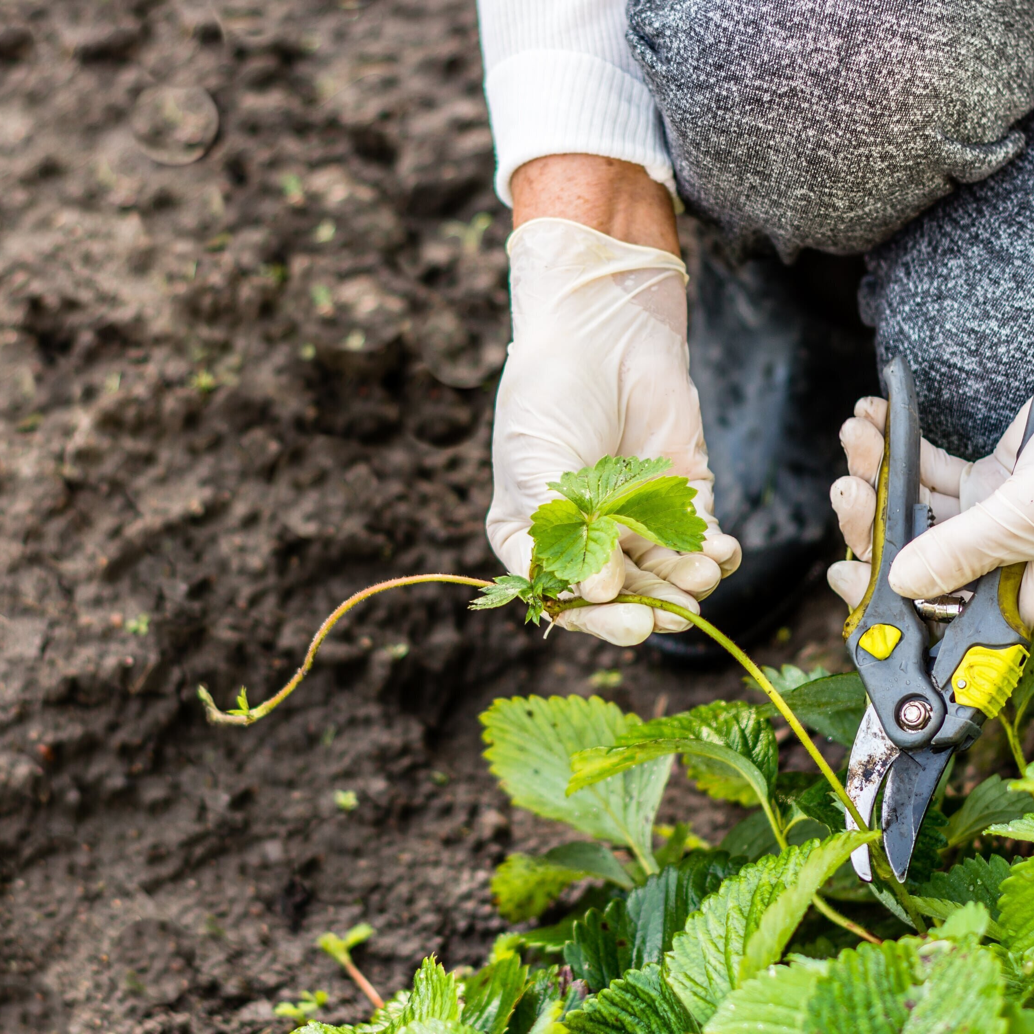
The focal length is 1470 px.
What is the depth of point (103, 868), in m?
0.69
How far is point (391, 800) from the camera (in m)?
0.74
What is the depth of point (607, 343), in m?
0.67
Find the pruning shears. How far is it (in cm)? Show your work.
Location: (920, 659)
Endpoints: (898, 872), (909, 368)
Size in the image = √((909 − 898)² + (872 − 368)²) = 504 px
Real size ≈ 19.2 cm
Distance = focal length × real size ÷ size in the image = 1470 × 19.2 ÷ 504 = 56.0 cm
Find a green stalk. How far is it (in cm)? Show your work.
Location: (554, 613)
Endpoints: (196, 690), (863, 817)
Size in the image = √((863 − 196)² + (817 − 690)²) = 679 px
Real size ≈ 24.7 cm
Distance = focal length × real size ÷ size in the image = 1470 × 24.7 ÷ 679 = 53.5 cm
